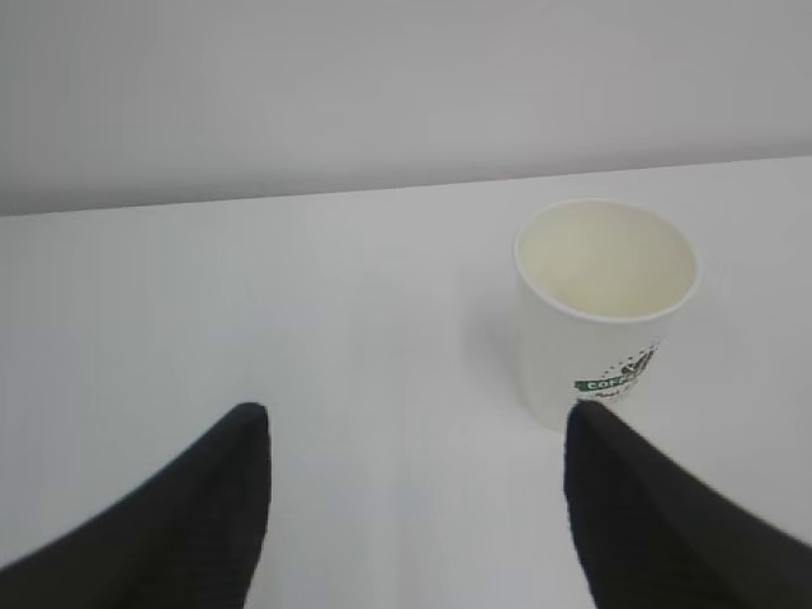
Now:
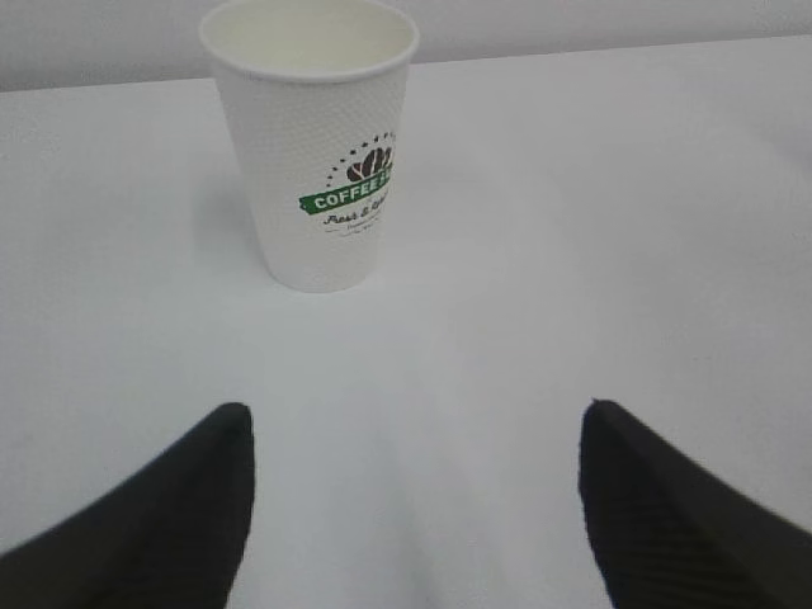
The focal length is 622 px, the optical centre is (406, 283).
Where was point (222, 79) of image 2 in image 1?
[532, 300]
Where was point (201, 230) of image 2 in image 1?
[468, 354]
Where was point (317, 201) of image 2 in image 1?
[590, 384]
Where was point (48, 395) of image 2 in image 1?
[369, 504]
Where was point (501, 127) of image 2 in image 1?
[746, 256]
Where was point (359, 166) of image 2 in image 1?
[632, 365]
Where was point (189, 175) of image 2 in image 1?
[456, 294]
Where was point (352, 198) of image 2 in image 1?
[619, 383]
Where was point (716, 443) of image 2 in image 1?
out of view
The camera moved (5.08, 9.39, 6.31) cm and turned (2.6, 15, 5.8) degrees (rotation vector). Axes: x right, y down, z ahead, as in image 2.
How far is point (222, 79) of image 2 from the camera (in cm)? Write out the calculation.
Match in image 1: (532, 300)
Lens distortion: small
With the camera's turn undone = (532, 300) rotated by (-2.6, -15, -5.8) degrees = (370, 323)
Shift in y = 323 - 79 = 244 px
Pixels from centre = 323 - 283 = 40 px
Depth = (focal length × move down - pixels from centre × move ahead) / shift = (622 × 9.39 - 40 × 6.31) / 244 = (5840.58 - 252.4) / 244 = 5588.18 / 244 = 22.9 cm
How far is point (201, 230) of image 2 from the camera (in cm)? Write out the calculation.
Match in image 1: (468, 354)
Lens distortion: small
With the camera's turn undone = (468, 354) rotated by (-2.6, -15, -5.8) degrees = (313, 385)
Shift in y = 385 - 230 = 155 px
Pixels from centre = 385 - 283 = 102 px
Depth = (focal length × move down - pixels from centre × move ahead) / shift = (622 × 9.39 - 102 × 6.31) / 155 = (5840.58 - 643.62) / 155 = 5196.96 / 155 = 33.5 cm
